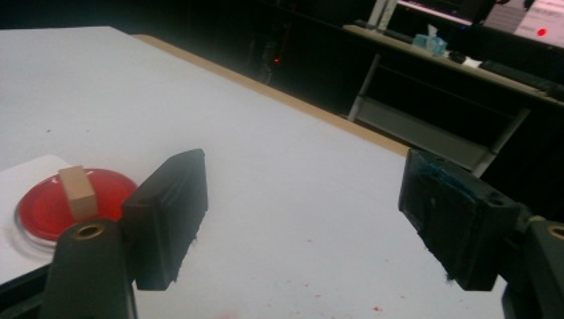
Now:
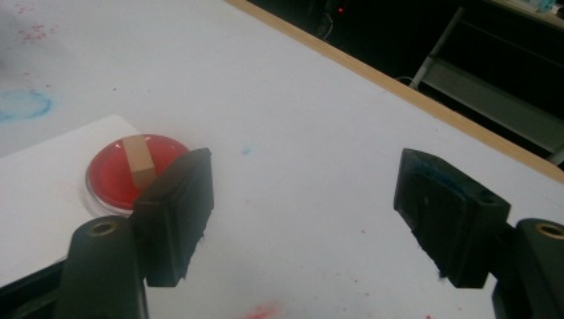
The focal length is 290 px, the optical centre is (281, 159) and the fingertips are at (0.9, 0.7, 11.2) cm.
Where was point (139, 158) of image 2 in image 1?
[79, 187]
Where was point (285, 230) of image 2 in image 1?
[235, 246]
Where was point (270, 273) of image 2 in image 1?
[222, 287]
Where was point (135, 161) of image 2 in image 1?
[73, 190]
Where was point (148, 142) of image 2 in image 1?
[87, 176]
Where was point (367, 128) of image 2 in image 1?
[307, 152]
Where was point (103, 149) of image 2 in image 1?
[35, 186]
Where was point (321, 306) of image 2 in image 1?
[275, 312]
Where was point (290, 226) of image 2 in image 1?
[240, 242]
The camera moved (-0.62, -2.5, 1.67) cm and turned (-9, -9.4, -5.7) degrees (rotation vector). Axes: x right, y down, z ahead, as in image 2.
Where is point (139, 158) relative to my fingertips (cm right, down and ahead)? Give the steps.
Match in image 1: (79, 187)
Lens distortion: small
Without the rotation = (79, 187) rotated by (9, 9.4, 5.7) degrees = (143, 125)
Shift in y = 125 − 158 = -33 px
Pixels from centre = 125 − 159 = -34 px
Depth = (focal length × move down − pixels from centre × move ahead) ÷ shift = (290 × (-2.5) − (-34) × 1.67) ÷ (-33) = (-725 − (-56.78)) ÷ (-33) = -668.22 ÷ (-33) = 20.2 cm
Right of the camera = (x − centre x) × depth ÷ focal length = (139 − 281) × 20.2 ÷ 290 = -9.9 cm
Down from the camera = (y − centre y) × depth ÷ focal length = (158 − 159) × 20.2 ÷ 290 = -0.1 cm
Offset = (right, down, depth) − fingertips = (-9.9, -0.1, 20.2) − (0.9, 0.7, 11.2) = (-10.8, -0.8, 9.0) cm
Between the fingers? no
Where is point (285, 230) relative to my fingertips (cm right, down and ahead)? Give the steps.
Match in image 1: (235, 246)
Lens distortion: small
Without the rotation = (235, 246) rotated by (9, 9.4, 5.7) degrees = (278, 195)
Shift in y = 195 − 230 = -35 px
Pixels from centre = 195 − 159 = 36 px
Depth = (focal length × move down − pixels from centre × move ahead) ÷ shift = (290 × (-2.5) − 36 × 1.67) ÷ (-35) = (-725 − 60.12) ÷ (-35) = -785.12 ÷ (-35) = 22.4 cm
Right of the camera = (x − centre x) × depth ÷ focal length = (285 − 281) × 22.4 ÷ 290 = 0.3 cm
Down from the camera = (y − centre y) × depth ÷ focal length = (230 − 159) × 22.4 ÷ 290 = 5.5 cm
Offset = (right, down, depth) − fingertips = (0.3, 5.5, 22.4) − (0.9, 0.7, 11.2) = (-0.6, 4.8, 11.2) cm
Between the fingers? no
